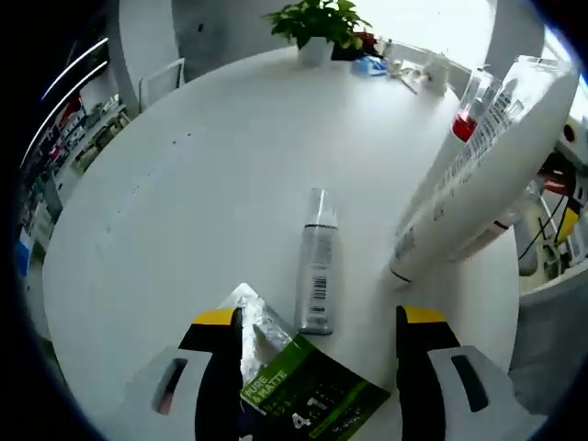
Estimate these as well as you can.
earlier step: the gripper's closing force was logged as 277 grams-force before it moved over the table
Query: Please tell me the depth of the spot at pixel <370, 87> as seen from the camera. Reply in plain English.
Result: The depth is 0.41 m.
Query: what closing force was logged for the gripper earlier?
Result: 277 grams-force
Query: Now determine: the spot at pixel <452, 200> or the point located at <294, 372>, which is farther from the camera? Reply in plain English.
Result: The point located at <294, 372> is the farther one.
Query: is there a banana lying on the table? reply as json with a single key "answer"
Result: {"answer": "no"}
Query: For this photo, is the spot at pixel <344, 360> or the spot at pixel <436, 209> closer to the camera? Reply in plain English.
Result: The spot at pixel <436, 209>.
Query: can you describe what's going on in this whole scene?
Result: a gripper with black and yellow fingers is reaching over a white rounded table. between and near the fingers there's a slim clear-topped tube, a green and silver packet and a big white bottle or tube. further back there's a leafy potted plant with some clutter beside it, and shelves or benches full of stuff off to the left.
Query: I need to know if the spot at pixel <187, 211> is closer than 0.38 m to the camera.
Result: Yes.
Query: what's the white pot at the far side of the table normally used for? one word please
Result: planting
